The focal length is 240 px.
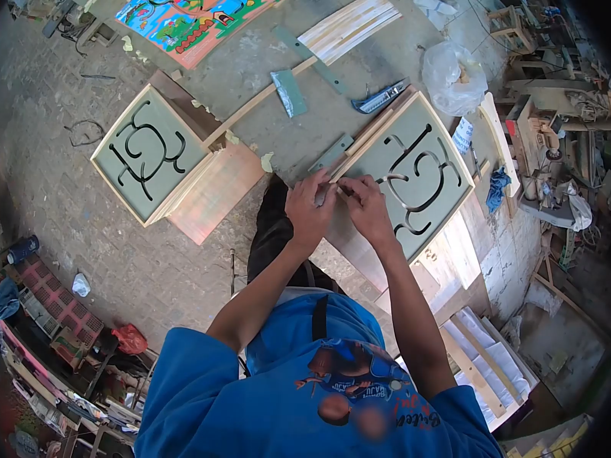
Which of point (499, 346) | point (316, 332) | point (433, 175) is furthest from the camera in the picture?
point (499, 346)

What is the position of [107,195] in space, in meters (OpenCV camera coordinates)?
(-1.120, -0.190, 0.973)

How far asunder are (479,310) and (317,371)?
2.477 meters

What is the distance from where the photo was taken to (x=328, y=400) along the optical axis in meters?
0.199

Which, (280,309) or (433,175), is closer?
(280,309)

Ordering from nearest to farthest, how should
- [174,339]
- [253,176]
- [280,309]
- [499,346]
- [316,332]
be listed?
[174,339] → [316,332] → [280,309] → [253,176] → [499,346]

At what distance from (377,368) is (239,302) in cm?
23.5

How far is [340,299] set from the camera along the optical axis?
1.615 ft

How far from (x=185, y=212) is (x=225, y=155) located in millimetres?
249

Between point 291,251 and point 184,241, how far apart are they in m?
1.011

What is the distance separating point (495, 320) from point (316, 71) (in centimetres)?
291.0

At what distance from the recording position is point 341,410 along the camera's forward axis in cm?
18.4

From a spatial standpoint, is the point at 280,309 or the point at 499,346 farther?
the point at 499,346

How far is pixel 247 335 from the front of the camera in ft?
1.185

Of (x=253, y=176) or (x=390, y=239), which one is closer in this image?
(x=390, y=239)

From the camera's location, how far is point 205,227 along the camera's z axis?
0.807m

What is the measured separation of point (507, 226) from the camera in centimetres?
150.6

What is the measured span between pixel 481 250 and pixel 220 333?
0.772 metres

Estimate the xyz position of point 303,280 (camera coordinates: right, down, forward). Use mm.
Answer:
(-3, 116, 521)

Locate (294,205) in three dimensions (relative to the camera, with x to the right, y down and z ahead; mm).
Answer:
(-19, -41, 414)

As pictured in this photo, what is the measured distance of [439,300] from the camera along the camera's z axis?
2.076ft

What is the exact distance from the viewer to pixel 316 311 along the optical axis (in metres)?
0.389

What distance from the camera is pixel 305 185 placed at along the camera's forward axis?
40.6cm
